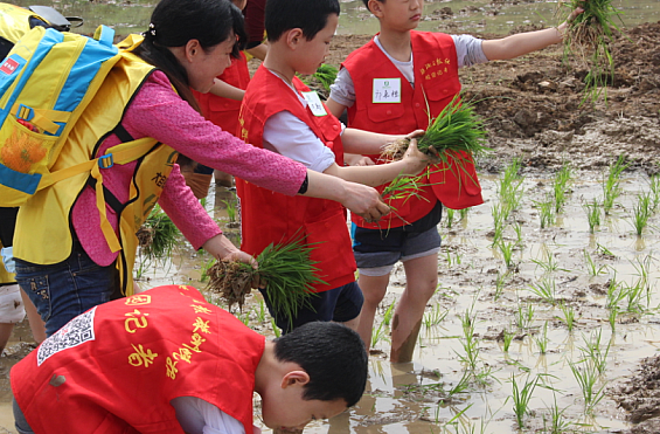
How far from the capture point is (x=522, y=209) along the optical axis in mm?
5565

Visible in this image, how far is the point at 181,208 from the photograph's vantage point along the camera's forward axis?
2881mm

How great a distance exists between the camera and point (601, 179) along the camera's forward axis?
6.04 m

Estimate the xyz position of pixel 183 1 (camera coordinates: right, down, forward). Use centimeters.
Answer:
(-42, -62, 251)

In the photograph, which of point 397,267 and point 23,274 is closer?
point 23,274

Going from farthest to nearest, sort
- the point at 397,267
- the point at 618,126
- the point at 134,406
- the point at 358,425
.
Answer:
the point at 618,126
the point at 397,267
the point at 358,425
the point at 134,406

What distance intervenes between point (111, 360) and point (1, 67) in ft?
3.30

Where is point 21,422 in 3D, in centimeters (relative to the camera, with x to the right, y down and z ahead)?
(-79, 52, 216)

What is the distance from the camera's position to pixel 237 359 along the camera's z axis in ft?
6.79

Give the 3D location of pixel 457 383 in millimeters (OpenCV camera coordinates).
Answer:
(533, 696, 3670)

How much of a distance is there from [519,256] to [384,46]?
182cm

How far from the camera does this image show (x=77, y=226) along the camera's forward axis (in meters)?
2.49

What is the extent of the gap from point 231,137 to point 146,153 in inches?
10.6

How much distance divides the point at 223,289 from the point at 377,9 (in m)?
1.36

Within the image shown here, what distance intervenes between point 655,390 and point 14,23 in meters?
3.42

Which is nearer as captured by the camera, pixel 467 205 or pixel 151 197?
pixel 151 197

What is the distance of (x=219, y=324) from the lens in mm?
2134

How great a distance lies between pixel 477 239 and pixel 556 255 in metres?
0.50

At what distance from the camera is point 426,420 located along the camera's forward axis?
3.38m

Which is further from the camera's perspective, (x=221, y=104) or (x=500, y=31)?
(x=500, y=31)

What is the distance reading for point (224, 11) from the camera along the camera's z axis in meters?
2.55

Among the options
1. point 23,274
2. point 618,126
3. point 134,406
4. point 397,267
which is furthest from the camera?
point 618,126

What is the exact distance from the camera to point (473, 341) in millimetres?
3985
